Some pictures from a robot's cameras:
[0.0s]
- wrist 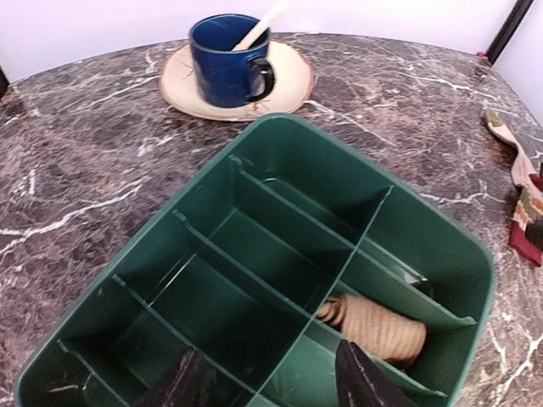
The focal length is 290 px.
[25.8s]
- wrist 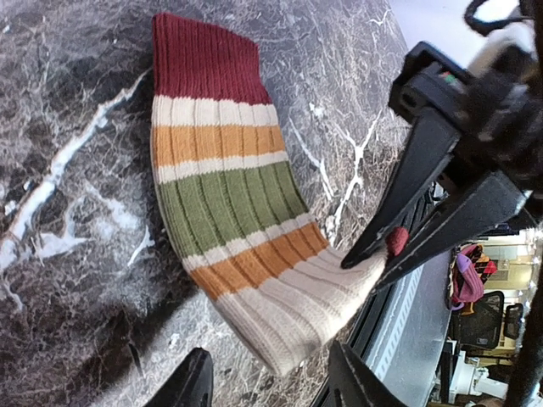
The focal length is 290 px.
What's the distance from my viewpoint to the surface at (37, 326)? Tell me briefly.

Looks like 0.078 meters.

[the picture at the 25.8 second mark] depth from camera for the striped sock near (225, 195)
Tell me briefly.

0.130 meters from the camera.

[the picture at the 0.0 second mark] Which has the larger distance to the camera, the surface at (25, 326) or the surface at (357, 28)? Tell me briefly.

Probably the surface at (357, 28).

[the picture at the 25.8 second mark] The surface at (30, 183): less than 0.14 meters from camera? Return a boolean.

True

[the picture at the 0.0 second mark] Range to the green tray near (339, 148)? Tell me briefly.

It's about 0.222 meters away.

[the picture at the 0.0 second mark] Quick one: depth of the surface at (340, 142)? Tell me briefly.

Estimated at 0.223 meters.

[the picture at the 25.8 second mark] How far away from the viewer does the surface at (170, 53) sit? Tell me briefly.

Around 0.118 meters.

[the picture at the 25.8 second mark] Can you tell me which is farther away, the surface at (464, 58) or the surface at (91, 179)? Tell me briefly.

My answer is the surface at (464, 58).

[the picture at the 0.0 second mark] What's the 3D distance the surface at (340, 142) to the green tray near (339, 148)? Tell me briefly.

It comes to 0.006 meters.

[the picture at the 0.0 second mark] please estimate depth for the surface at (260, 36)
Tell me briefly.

I'd estimate 0.288 meters.

